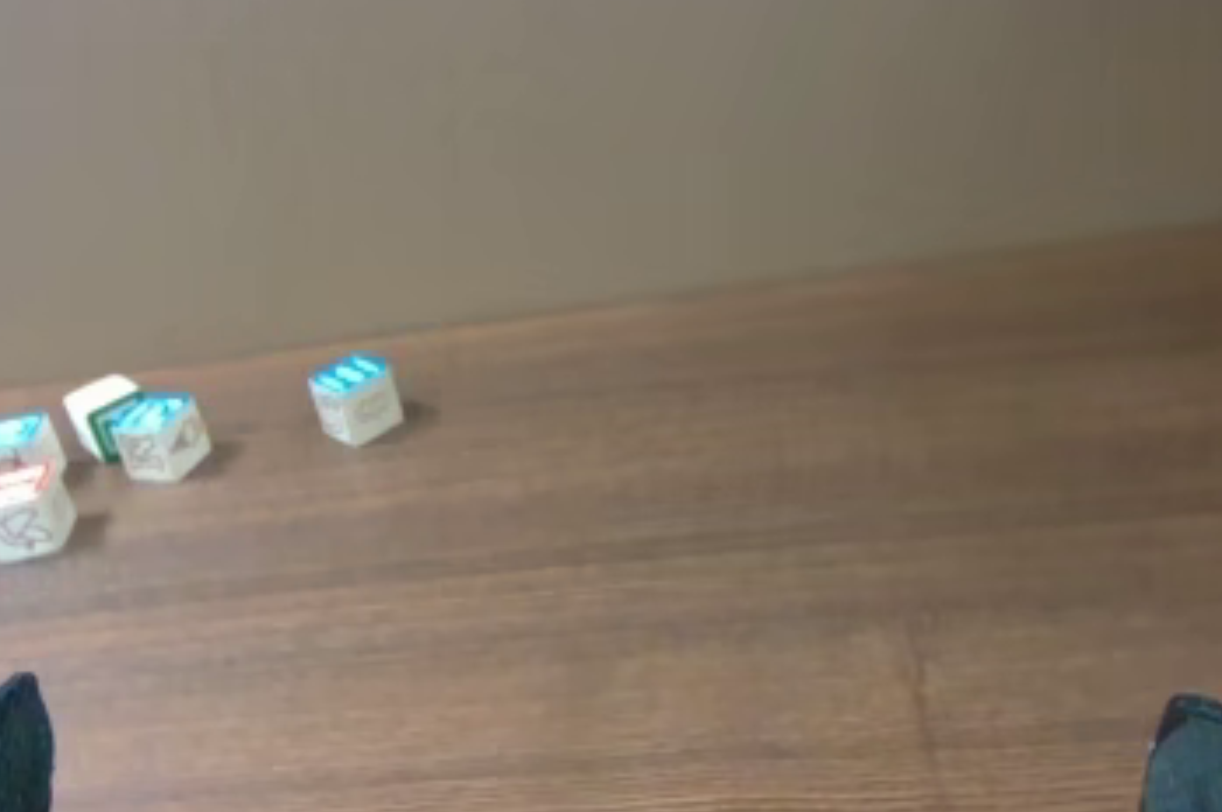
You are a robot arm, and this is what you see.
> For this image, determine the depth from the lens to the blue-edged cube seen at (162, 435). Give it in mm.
Approximately 527 millimeters.
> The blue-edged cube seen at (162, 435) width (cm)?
About 4.2 centimeters.
